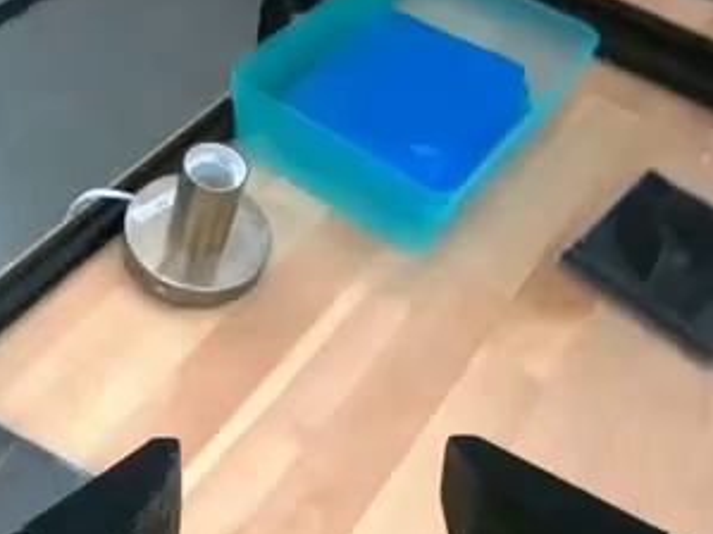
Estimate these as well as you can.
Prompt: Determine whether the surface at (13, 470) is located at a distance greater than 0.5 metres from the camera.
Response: No.

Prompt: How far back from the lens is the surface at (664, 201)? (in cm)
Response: 64.0 centimetres.

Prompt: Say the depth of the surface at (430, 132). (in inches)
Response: 24.6 inches.

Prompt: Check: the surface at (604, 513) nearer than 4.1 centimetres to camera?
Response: No.

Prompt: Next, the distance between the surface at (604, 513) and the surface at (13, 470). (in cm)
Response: 38.9 centimetres.

